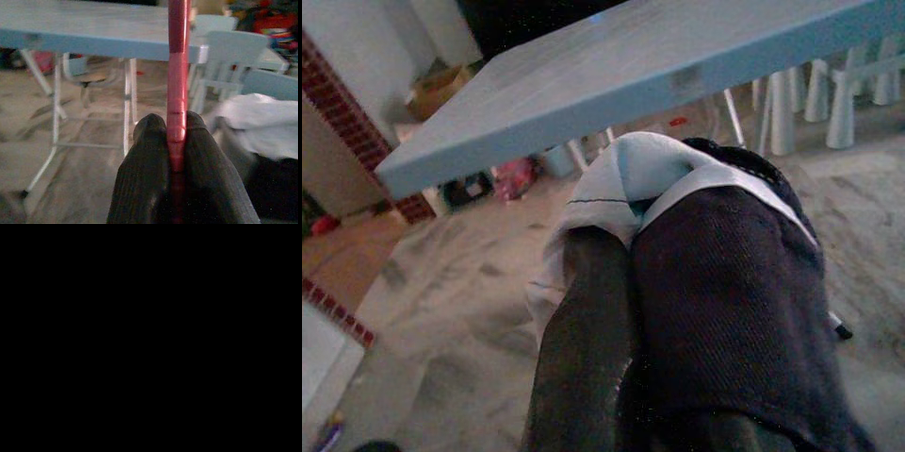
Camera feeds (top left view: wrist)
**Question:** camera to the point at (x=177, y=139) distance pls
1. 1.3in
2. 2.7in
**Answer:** 2

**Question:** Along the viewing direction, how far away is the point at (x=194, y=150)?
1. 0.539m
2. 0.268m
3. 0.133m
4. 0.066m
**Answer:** 4

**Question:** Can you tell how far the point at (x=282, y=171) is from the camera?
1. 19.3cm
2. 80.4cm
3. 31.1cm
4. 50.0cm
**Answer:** 3

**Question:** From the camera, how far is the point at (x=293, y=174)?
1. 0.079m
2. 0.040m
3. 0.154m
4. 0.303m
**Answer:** 4

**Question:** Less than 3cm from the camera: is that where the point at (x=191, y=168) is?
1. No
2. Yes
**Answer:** 1

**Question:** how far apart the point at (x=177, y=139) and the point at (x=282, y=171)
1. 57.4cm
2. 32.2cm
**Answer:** 2

